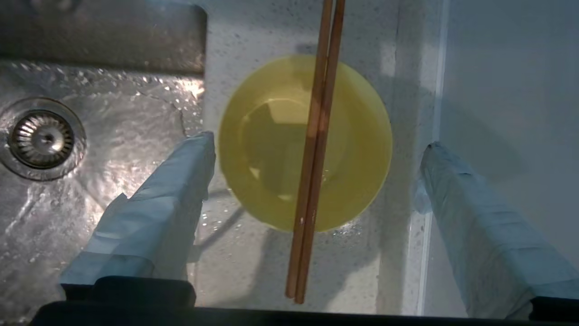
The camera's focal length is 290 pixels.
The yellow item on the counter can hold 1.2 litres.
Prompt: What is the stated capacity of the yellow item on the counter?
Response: 1.2 litres

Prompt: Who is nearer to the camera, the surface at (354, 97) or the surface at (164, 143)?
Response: The surface at (354, 97) is closer to the camera.

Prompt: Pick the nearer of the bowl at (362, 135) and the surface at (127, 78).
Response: The bowl at (362, 135).

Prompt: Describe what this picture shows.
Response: A pair of brown chopsticks rests across a yellow bowl on a speckled counter beside a metal sink, with two pale wrapped gripper fingers on either side.

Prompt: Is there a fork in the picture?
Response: No, there is no fork in view.

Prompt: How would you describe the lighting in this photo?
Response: Dim, with visible shadows

